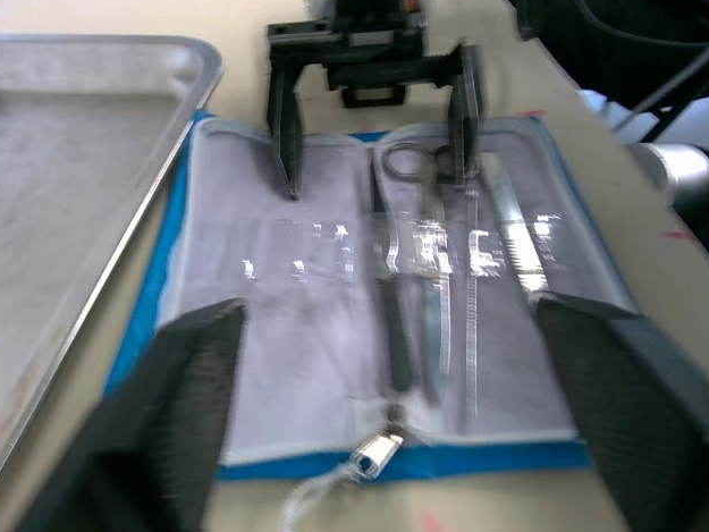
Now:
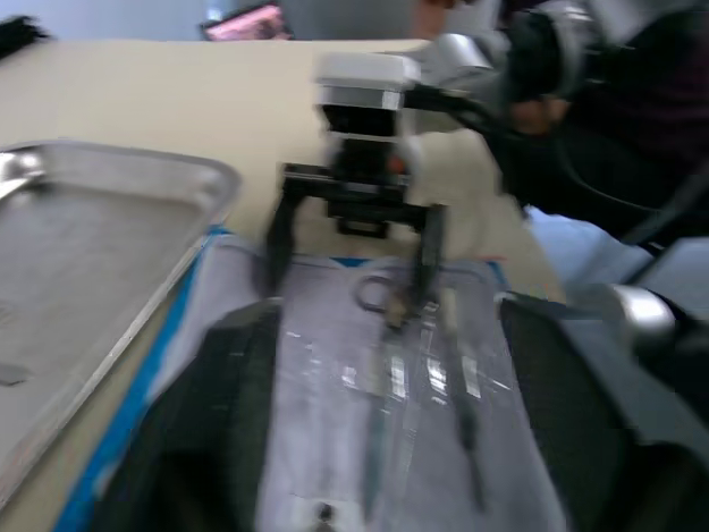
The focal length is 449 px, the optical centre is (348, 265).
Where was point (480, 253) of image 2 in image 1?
[509, 112]
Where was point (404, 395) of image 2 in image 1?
[456, 272]
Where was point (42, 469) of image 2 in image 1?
[54, 406]
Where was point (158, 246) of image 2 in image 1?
[134, 147]
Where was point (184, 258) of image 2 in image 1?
[168, 153]
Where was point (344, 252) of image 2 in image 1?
[356, 127]
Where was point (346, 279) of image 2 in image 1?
[368, 153]
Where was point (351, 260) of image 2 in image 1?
[367, 134]
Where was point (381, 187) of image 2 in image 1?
[396, 33]
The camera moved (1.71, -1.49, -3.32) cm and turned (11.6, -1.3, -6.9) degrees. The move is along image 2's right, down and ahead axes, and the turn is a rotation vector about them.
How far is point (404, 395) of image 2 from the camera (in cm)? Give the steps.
Same point in image 1: (456, 272)
Lens distortion: small
Corrected for the turn = (456, 272) rotated by (-11.6, 1.3, 6.9) degrees = (463, 379)
Disparity in x = 463 - 404 = 59 px
Pixels from centre = 463 - 348 = 115 px
Depth = (focal length × move right - pixels from centre × move ahead) / disparity = (449 × 1.71 - 115 × (-3.32)) / 59 = (767.79 - (-381.8)) / 59 = 1149.59 / 59 = 19.5 cm
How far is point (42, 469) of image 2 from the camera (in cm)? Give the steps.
Same point in image 1: (54, 406)
Lens distortion: small
Corrected for the turn = (54, 406) rotated by (-11.6, 1.3, 6.9) degrees = (24, 471)
Disparity in x = 24 - 42 = -18 px
Pixels from centre = 24 - 348 = -324 px
Depth = (focal length × move right - pixels from centre × move ahead) / disparity = (449 × 1.71 - (-324) × (-3.32)) / (-18) = (767.79 - 1075.68) / (-18) = -307.89 / (-18) = 17.1 cm
